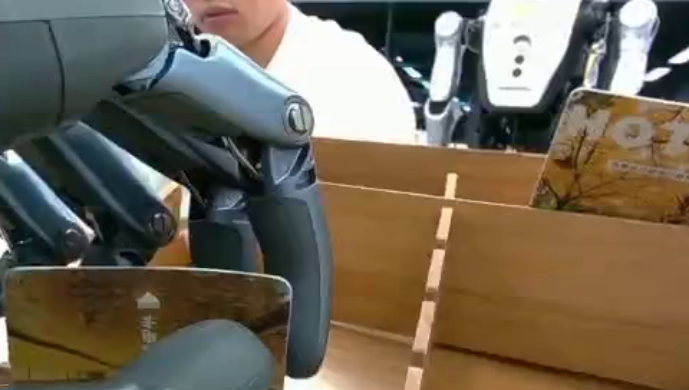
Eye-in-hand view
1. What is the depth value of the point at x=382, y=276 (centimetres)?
24.1 cm
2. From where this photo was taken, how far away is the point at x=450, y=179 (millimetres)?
251 mm
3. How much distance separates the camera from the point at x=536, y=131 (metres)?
1.817 m
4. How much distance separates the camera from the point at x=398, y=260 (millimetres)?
238 mm
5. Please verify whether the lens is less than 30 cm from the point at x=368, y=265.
yes
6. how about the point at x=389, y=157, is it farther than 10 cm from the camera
yes
